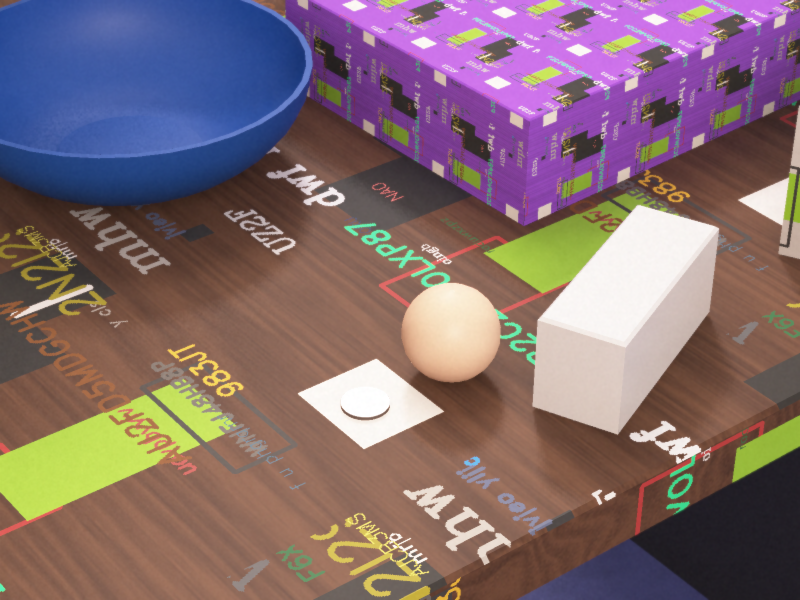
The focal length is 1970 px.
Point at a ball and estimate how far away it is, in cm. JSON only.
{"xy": [451, 332], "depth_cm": 76.9}
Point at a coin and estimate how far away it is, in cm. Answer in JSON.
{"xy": [365, 403], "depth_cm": 77.9}
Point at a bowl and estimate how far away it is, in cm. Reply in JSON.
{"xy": [143, 95], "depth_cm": 98.0}
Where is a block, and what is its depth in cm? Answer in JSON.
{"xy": [624, 318], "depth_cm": 75.6}
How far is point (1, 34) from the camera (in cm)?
96.0
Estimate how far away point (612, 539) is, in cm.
75.2
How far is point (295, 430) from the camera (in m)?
0.77
